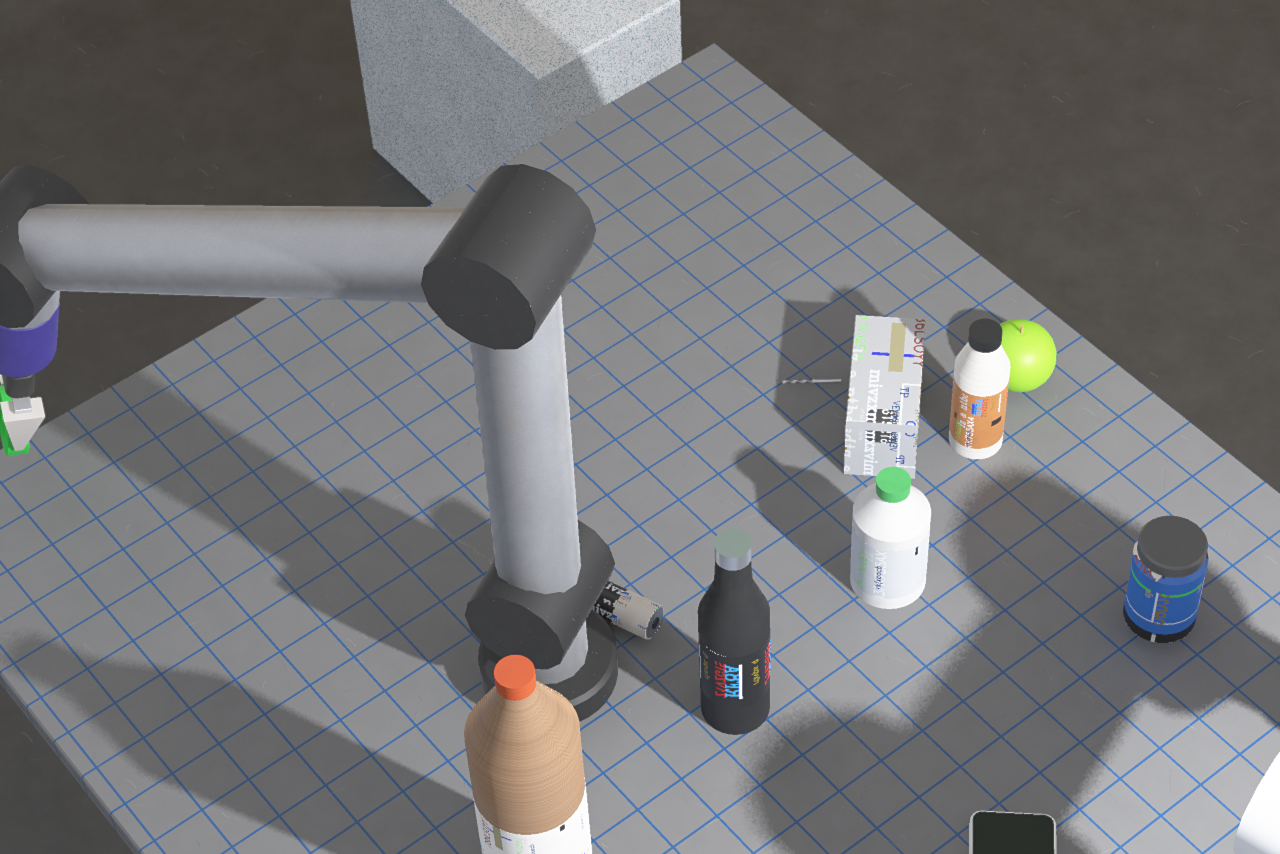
Prompt: What's the front-to-back distance from the battery at x=629, y=610 to point x=214, y=301, relative to the camera? Tell me briefly.
Response: 1.43 meters, approximately.

Prompt: How far from the camera would you say the bottle at x=890, y=541 is? Tell me briefly.
Response: Looks like 2.27 meters.

Prompt: At what distance from the camera does the jar at x=1166, y=579 appear? Tell me briefly.
Response: Depth: 2.24 meters.

